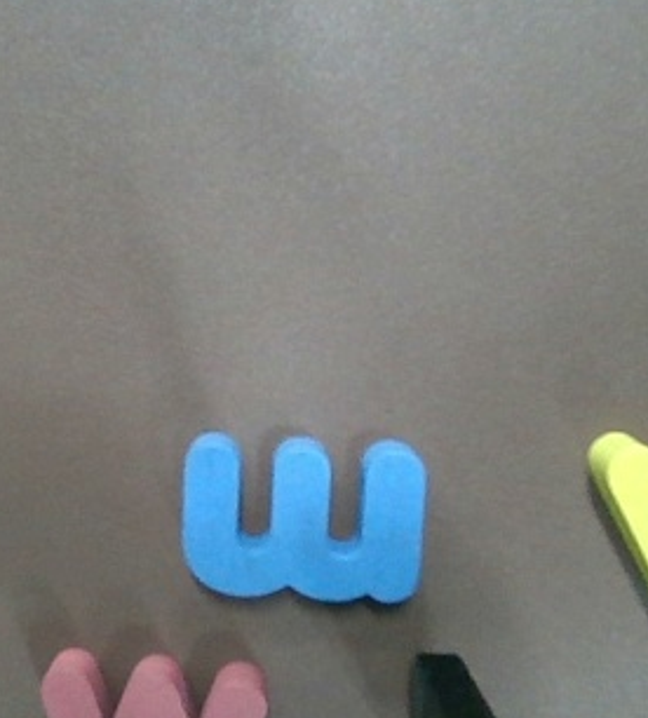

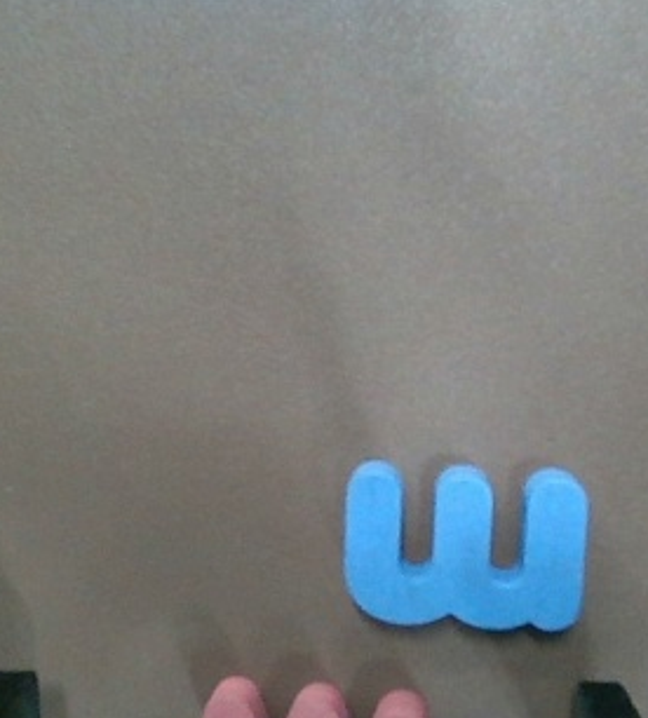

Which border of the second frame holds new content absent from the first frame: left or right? left
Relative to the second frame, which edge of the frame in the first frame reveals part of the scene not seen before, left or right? right
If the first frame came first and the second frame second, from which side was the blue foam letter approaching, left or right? left
